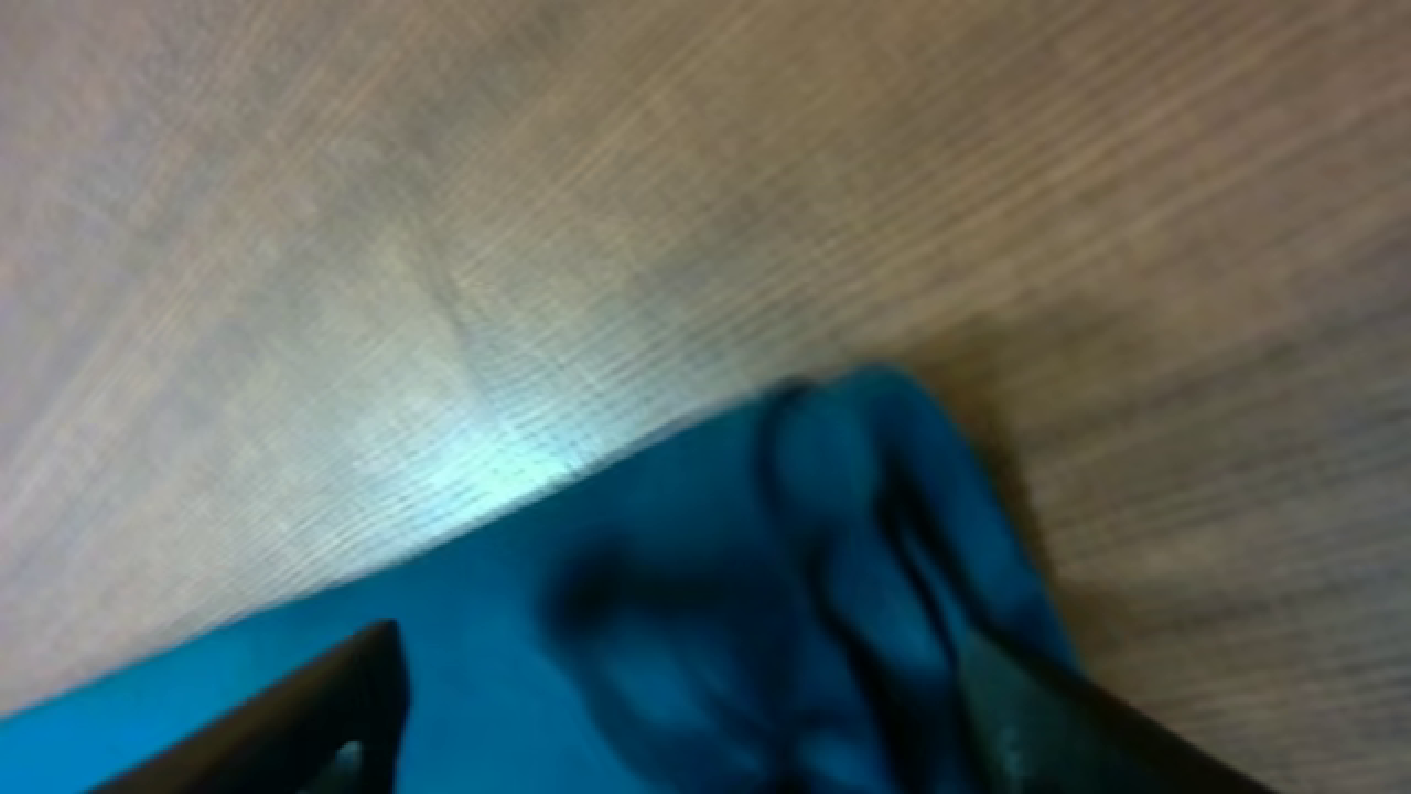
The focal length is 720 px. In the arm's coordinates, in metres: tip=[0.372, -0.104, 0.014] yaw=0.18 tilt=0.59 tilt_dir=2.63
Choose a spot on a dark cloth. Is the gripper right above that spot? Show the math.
Dark cloth: at (693, 631)
Spot straight below the gripper: (764, 603)
Offset right in the image ~ -0.013 m
Offset up in the image ~ -0.007 m
Image right, in the arm's axes = (cos(yaw), sin(yaw)) = (cos(0.18), sin(0.18)) = (0.984, 0.179)
Image up, in the arm's axes = (-sin(yaw), cos(yaw)) = (-0.179, 0.984)
Move = offset right * image right + offset up * image up = -0.013 * (0.984, 0.179) + (-0.007) * (-0.179, 0.984) = (-0.012, -0.009) m
Goal = tip + move = (0.372, -0.104) + (-0.012, -0.009) = (0.360, -0.113) m
Distance to move = sqrt((-0.012)**2 + (-0.009)**2) = 0.015 m
Lined up (within 0.02 m)? 0.015 < 0.02, so yes
